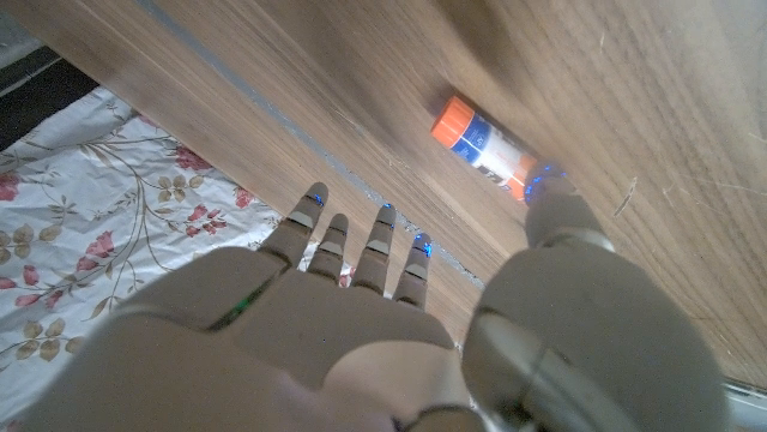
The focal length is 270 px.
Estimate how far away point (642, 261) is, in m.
0.216
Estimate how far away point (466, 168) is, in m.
0.221
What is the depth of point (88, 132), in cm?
39.5
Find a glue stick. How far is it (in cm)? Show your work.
Pixel: (464, 132)
Endpoints: (441, 114), (526, 177)
Apparent size = sqrt((526 - 441)**2 + (177 - 114)**2) = 106 px
True size ~ 6.7 cm
Distance = focal length * true size / apparent size = 270 * 6.7 / 106 = 17.1 cm
